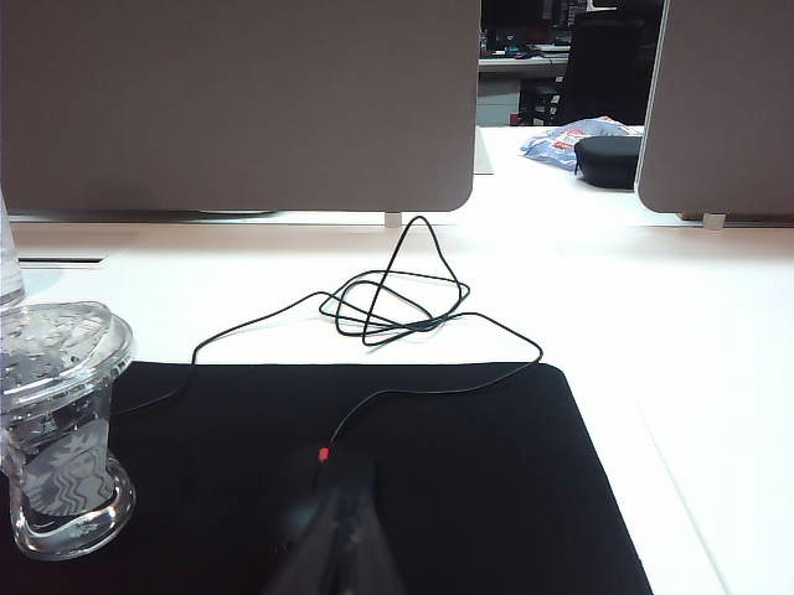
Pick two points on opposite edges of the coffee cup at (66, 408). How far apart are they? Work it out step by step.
Physical size: about 12.6 cm
Edges: (64, 303), (69, 558)
Size in pixels = sqrt((69 - 64)^2 + (558 - 303)^2) = 255 px
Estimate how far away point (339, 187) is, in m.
0.71
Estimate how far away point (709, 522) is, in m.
0.30
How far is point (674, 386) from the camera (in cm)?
40.8
